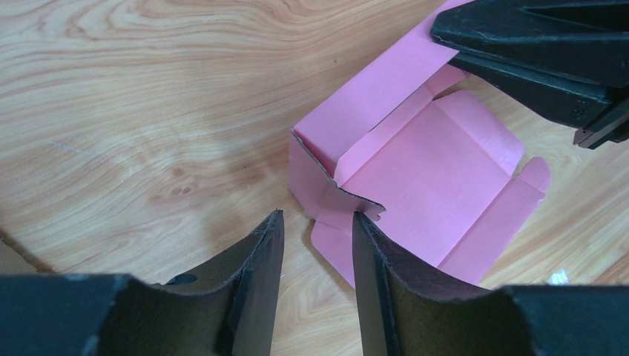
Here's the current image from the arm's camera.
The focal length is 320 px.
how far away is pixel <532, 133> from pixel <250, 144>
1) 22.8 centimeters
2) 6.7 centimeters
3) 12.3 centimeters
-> 1
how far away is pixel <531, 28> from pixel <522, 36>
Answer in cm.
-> 0.8 centimeters
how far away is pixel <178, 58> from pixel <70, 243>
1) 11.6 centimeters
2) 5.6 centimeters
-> 1
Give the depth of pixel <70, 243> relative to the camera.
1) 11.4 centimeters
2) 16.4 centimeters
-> 2
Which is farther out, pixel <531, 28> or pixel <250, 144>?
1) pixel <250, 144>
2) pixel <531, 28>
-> 1
